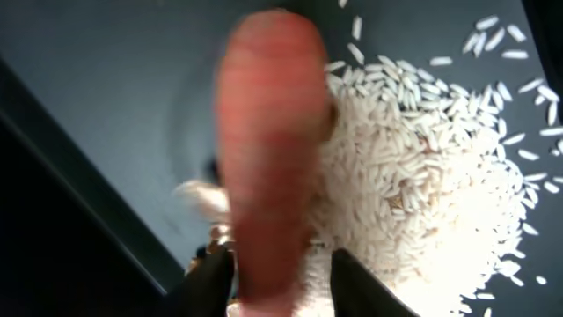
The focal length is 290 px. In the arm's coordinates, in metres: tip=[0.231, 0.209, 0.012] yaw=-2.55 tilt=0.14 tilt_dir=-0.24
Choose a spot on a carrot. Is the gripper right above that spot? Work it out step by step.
Carrot: at (263, 151)
Going straight down, the gripper lands at: (284, 232)
Offset right in the image ≈ -0.003 m
Offset up in the image ≈ 0.041 m
Image right, in the arm's axes = (cos(yaw), sin(yaw)) = (cos(-2.55), sin(-2.55)) = (-0.830, -0.558)
Image up, in the arm's axes = (-sin(yaw), cos(yaw)) = (0.558, -0.830)
Move = offset right × image right + offset up × image up = -0.003 × (-0.830, -0.558) + 0.041 × (0.558, -0.830) = (0.025, -0.032) m
Target = tip + move = (0.231, 0.209) + (0.025, -0.032) = (0.256, 0.177) m
Length of the move = √(0.025² + (-0.032)²) = 0.041 m
Lined up (within 0.02 m)? 0.041 ≥ 0.02, so no
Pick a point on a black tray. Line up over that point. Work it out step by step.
Black tray: at (105, 79)
Going straight down, the gripper lands at: (284, 232)
Offset right in the image ≈ -0.063 m
Offset up in the image ≈ 0.055 m
Image right, in the arm's axes = (cos(yaw), sin(yaw)) = (cos(-2.55), sin(-2.55)) = (-0.830, -0.558)
Image up, in the arm's axes = (-sin(yaw), cos(yaw)) = (0.558, -0.830)
Move = offset right × image right + offset up × image up = -0.063 × (-0.830, -0.558) + 0.055 × (0.558, -0.830) = (0.083, -0.010) m
Target = tip + move = (0.231, 0.209) + (0.083, -0.010) = (0.314, 0.199) m
Length of the move = √(0.083² + (-0.010)²) = 0.084 m
Already lined up (within 0.02 m)? 0.084 ≥ 0.02, so no
